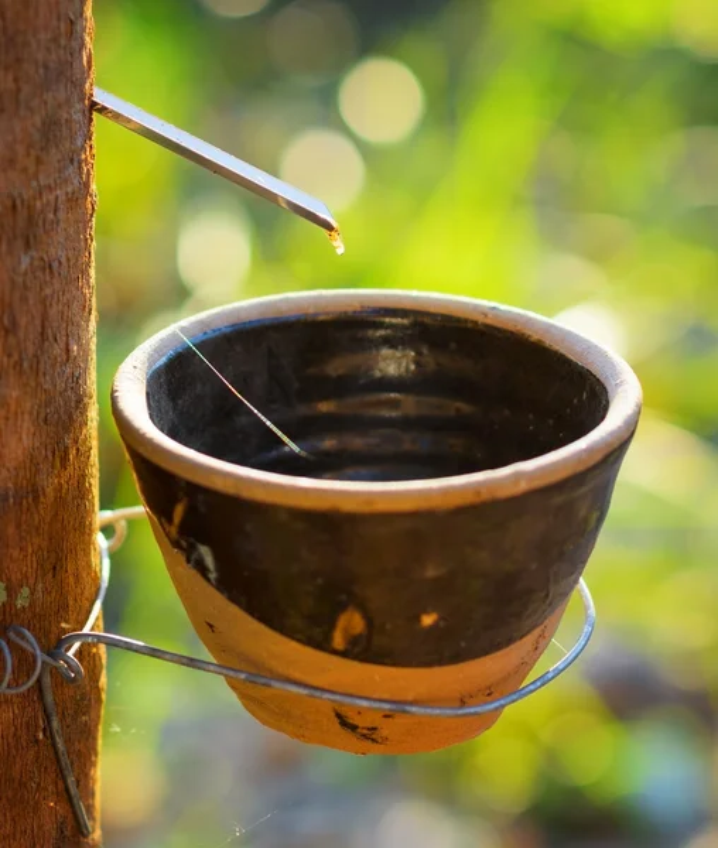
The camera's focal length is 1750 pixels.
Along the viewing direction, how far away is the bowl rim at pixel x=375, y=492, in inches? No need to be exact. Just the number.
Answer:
16
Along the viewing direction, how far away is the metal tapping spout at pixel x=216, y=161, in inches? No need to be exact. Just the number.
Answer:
17
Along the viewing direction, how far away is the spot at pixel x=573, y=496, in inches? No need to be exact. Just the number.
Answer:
17
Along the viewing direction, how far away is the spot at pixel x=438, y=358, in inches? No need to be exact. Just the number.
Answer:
20
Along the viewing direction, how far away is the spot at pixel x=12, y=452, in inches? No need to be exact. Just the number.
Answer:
17
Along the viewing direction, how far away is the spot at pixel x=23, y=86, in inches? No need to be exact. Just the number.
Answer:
16
